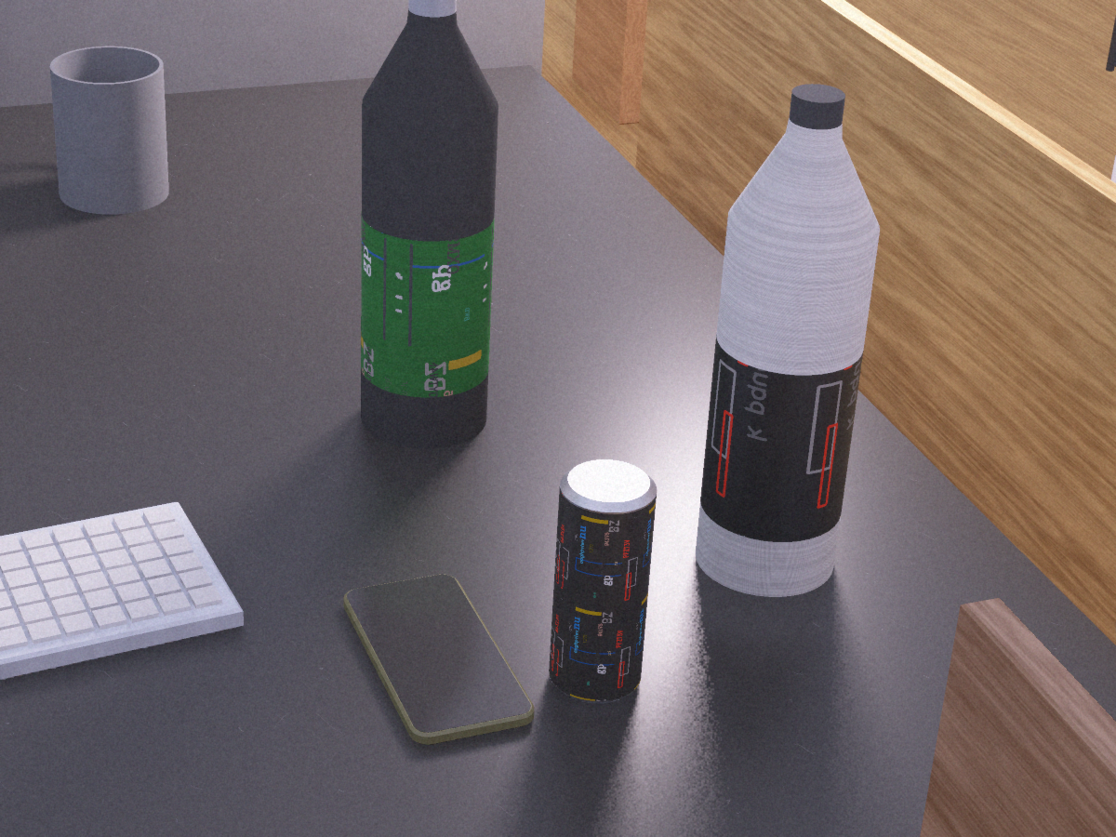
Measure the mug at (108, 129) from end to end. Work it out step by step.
Real size ≈ 14.6 cm
Opposite edges: (105, 47), (113, 214)
Size in pixels = √((113 − 105)² + (214 − 47)²) = 167 px
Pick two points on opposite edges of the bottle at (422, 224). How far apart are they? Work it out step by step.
Real size ≈ 8.6 cm
Opposite edges: (362, 224), (493, 224)
Size in pixels = 493 − 362 = 131 px
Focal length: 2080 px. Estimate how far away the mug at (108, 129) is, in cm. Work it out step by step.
Depth = focal length × real size / size in pixels = 2080 × 14.6 / 167 = 181.8 cm
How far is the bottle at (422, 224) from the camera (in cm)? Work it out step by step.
Depth = focal length × real size / size in pixels = 2080 × 8.6 / 131 = 136.5 cm
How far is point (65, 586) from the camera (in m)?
1.22
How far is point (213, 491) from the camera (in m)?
1.35
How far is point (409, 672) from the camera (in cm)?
117.9
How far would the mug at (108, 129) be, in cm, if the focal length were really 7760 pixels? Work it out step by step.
Depth = focal length × real size / size in pixels = 7760 × 14.6 / 167 = 678.4 cm
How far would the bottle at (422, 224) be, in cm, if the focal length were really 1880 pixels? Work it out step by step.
Depth = focal length × real size / size in pixels = 1880 × 8.6 / 131 = 123.4 cm
